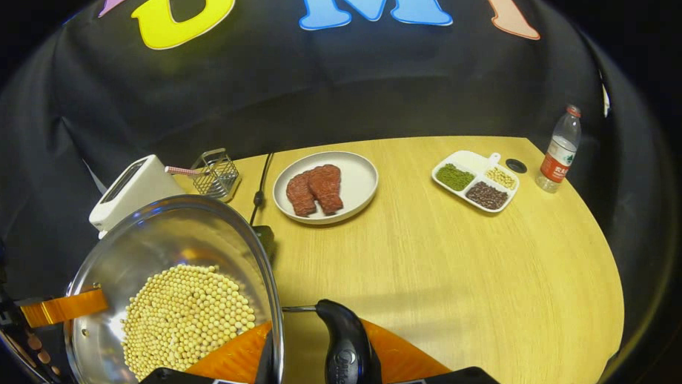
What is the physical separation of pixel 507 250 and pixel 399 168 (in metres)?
0.30

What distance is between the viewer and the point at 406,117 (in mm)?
587

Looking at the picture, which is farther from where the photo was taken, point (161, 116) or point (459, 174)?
point (161, 116)

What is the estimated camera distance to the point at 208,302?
0.570 ft

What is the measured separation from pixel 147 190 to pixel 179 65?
399 mm

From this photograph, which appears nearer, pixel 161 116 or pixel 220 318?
pixel 220 318

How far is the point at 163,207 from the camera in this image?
0.609 feet

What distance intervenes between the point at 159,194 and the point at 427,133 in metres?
0.69

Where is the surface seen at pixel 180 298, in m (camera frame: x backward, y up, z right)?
(-0.176, -0.117, -0.161)

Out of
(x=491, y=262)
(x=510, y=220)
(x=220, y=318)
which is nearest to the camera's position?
(x=220, y=318)

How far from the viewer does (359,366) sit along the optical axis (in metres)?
0.07

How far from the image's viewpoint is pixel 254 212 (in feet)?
1.41

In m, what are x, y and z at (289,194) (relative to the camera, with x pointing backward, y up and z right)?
(-0.465, -0.005, -0.102)

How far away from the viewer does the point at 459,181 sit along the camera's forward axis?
0.43m

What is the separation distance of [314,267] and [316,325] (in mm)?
107

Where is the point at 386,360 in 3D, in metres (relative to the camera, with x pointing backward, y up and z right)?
(-0.079, -0.083, 0.023)

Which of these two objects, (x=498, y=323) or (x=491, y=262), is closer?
(x=498, y=323)

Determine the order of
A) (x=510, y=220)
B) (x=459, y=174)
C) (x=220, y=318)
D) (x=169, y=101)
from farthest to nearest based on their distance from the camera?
(x=169, y=101)
(x=459, y=174)
(x=510, y=220)
(x=220, y=318)

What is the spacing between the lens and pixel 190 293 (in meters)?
0.18

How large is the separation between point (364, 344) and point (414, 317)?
0.22 meters

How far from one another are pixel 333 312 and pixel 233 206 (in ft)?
1.49

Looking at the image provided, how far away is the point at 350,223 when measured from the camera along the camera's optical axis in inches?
16.19

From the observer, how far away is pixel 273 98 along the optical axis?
0.56 metres
